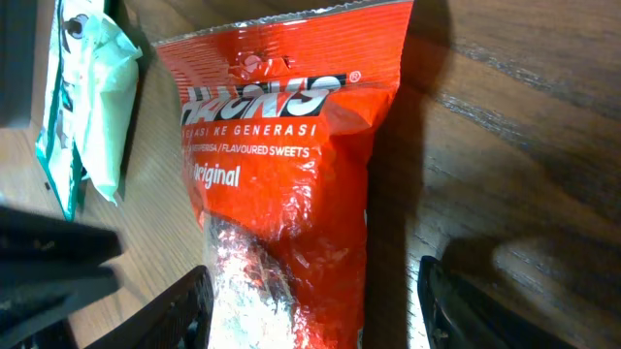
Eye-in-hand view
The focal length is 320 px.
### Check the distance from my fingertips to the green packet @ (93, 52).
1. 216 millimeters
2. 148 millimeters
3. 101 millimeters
1. 216 millimeters

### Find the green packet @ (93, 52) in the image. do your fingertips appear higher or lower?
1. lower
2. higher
1. lower

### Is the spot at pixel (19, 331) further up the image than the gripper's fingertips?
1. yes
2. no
2. no

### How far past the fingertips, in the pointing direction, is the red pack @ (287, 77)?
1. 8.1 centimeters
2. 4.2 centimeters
2. 4.2 centimeters

